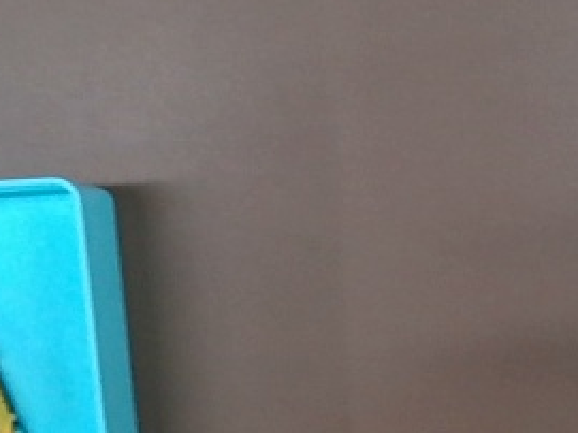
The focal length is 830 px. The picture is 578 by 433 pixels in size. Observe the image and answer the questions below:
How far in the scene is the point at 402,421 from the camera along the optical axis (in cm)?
60.7

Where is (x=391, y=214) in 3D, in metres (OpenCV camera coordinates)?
(0.074, -0.001, 0.596)

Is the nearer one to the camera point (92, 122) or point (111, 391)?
point (111, 391)

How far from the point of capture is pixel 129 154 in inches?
23.85

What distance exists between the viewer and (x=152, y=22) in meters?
0.60

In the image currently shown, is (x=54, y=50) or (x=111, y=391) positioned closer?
(x=111, y=391)

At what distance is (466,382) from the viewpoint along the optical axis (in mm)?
601

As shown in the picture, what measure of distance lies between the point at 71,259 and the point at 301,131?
192mm

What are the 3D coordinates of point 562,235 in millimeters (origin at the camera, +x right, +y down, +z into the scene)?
(198, 14, 589)

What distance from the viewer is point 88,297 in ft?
1.70

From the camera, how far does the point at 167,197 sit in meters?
0.61

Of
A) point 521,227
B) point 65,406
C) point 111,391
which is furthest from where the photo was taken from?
point 65,406

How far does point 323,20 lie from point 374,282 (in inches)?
7.36

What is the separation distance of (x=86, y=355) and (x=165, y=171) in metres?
0.15

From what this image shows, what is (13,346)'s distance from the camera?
2.057ft

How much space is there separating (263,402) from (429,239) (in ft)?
0.57

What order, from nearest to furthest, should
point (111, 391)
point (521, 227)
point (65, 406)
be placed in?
point (111, 391), point (521, 227), point (65, 406)

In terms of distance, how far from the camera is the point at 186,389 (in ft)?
2.02

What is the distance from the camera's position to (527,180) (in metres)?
0.59

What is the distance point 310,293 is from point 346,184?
0.273ft

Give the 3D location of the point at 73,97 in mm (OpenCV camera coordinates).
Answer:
(-150, -82, 605)

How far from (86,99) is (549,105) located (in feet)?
1.07
